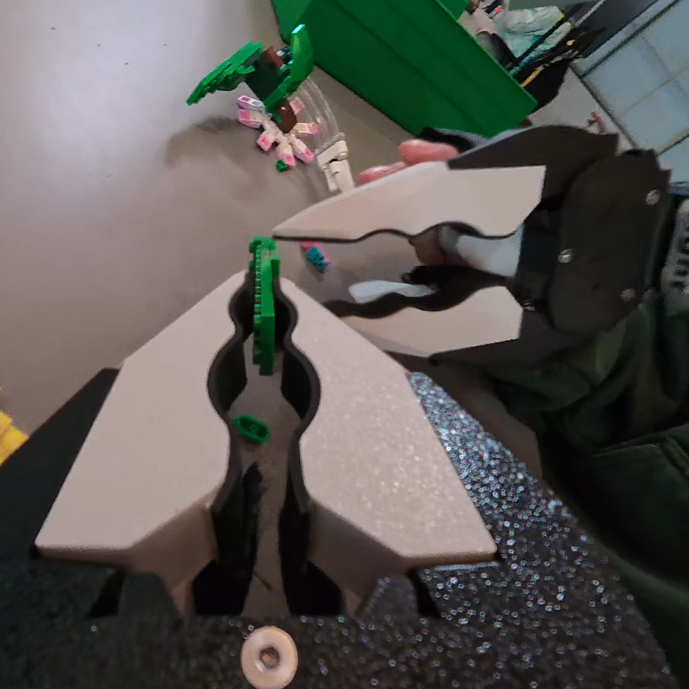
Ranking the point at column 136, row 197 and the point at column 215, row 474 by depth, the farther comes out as the point at column 136, row 197.
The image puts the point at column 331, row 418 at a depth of 9 centimeters.
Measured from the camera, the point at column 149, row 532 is 6 centimeters away.
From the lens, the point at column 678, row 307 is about 36 centimeters away.
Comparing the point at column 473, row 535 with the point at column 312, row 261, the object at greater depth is the point at column 312, row 261.
